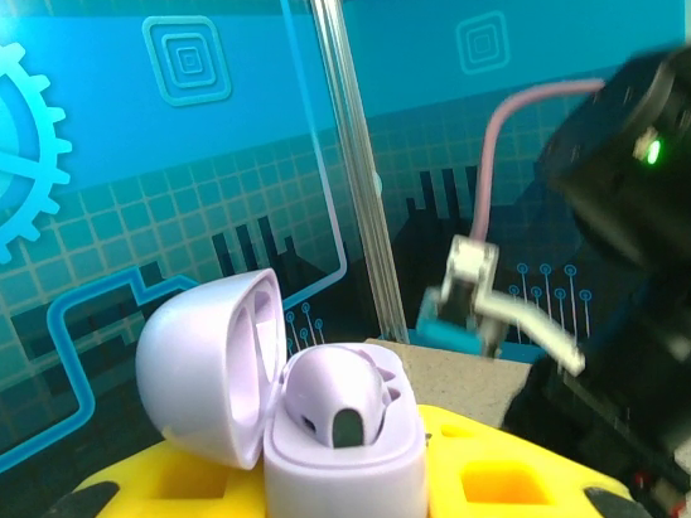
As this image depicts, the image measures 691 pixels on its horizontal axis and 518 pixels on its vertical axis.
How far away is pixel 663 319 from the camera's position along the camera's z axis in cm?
19.8

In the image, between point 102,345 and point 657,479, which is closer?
point 657,479

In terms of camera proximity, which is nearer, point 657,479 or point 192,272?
point 657,479

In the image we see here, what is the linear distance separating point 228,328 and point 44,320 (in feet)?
1.891

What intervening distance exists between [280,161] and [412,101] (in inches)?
9.36

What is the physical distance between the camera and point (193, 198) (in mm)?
674

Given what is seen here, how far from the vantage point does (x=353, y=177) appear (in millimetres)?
889

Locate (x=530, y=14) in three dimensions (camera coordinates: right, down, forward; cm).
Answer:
(24.4, -32.4, 64.2)

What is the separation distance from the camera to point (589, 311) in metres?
0.735

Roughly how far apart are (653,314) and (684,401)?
0.035m

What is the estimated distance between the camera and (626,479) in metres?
0.186

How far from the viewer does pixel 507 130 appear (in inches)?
28.30

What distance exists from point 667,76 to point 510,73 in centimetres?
56.6

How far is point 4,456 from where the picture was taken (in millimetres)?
512

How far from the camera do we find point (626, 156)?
172 millimetres

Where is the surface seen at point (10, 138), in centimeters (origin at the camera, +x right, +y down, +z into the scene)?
(-35.6, -12.9, 51.3)

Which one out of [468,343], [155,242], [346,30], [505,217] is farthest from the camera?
[346,30]

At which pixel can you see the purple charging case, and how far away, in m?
[346, 474], 0.054 m
